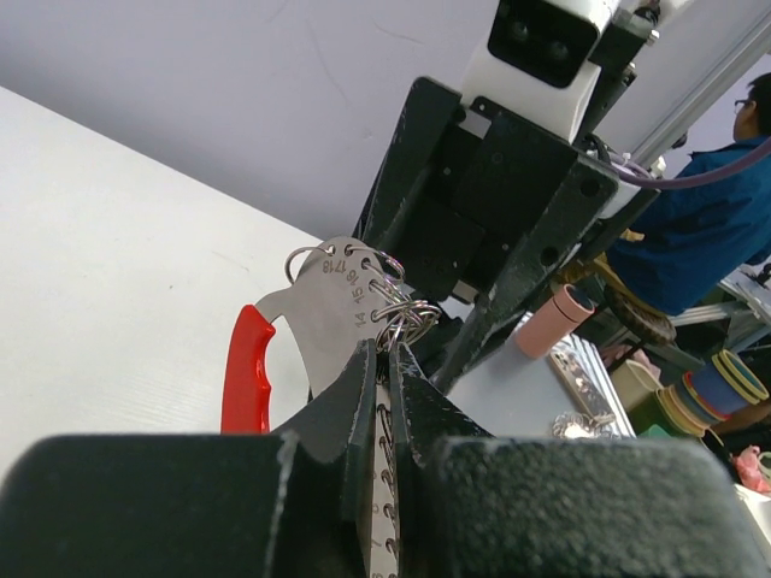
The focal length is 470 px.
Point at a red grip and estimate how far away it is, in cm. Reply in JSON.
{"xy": [247, 388], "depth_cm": 19.2}
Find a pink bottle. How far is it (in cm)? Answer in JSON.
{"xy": [569, 307], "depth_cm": 77.6}
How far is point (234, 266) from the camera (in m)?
0.60
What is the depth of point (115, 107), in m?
0.66
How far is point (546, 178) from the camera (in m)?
0.21
